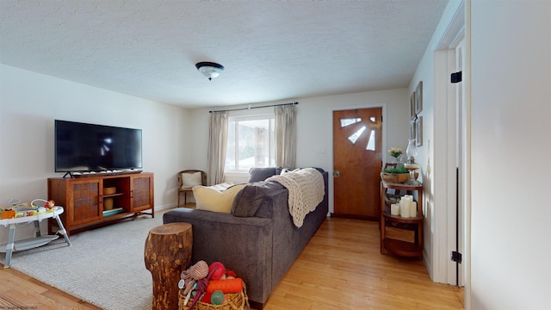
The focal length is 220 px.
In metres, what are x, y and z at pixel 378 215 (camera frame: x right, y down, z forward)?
(1.78, 1.05, 3.84)

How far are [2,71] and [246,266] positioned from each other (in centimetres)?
379

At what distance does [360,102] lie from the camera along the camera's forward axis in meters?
3.98

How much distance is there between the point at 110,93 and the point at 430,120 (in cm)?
468

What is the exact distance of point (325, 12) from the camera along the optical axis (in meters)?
1.74

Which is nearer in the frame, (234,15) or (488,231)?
(488,231)

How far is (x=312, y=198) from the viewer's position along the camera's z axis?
8.80ft

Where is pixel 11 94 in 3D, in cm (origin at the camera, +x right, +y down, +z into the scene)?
(-333, -77, 279)

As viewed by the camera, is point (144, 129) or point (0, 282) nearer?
point (0, 282)

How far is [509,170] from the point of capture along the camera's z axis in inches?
35.8

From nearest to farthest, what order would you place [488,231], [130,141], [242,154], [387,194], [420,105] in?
[488,231], [420,105], [387,194], [130,141], [242,154]

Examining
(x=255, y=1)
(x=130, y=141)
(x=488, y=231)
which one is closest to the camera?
(x=488, y=231)

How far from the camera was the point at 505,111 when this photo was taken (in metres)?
0.93

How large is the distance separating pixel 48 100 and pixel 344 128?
15.0ft

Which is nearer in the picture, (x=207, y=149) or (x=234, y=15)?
(x=234, y=15)

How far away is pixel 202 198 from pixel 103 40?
5.99ft

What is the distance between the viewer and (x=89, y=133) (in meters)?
3.37

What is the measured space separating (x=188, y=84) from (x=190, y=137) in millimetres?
2158

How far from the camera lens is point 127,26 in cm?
192

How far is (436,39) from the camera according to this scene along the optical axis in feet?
6.34

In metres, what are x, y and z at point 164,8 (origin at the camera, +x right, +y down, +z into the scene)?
(-0.84, -1.12, 1.68)

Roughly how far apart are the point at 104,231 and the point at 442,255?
4.30m

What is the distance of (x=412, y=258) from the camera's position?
7.91 feet
